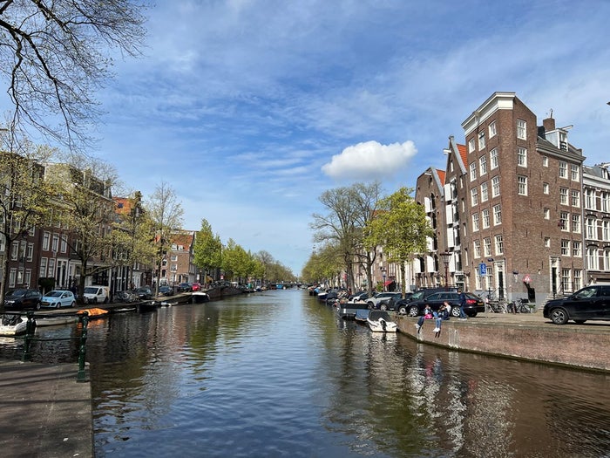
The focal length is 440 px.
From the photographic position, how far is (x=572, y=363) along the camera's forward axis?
17.7m

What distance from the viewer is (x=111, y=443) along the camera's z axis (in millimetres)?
9195

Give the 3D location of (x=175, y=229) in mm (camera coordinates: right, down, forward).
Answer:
(-18167, 122, 61500)

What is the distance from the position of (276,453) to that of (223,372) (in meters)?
8.18

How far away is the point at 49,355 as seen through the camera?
61.6 ft

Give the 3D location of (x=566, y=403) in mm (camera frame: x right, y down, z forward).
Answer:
(7715, 5135, 12906)

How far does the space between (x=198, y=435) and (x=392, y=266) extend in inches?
2760

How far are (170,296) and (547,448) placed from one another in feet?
212

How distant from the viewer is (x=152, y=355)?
20.1 metres

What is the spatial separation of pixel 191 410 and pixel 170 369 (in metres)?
5.71

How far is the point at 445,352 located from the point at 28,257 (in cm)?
4581

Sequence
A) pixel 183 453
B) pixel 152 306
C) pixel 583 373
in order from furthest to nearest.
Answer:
pixel 152 306 → pixel 583 373 → pixel 183 453

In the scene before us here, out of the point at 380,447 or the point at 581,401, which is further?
the point at 581,401

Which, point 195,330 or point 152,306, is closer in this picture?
point 195,330

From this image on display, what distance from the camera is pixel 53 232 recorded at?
53.2m

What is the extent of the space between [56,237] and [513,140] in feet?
174

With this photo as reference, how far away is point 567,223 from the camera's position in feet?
148

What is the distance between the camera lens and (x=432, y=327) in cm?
2528

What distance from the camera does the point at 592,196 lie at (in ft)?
159

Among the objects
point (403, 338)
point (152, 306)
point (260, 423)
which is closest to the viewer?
point (260, 423)

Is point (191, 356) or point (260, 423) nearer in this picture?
point (260, 423)

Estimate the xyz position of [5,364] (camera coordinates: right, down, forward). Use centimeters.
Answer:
(-842, 380, 1233)

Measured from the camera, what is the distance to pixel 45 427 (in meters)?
7.13
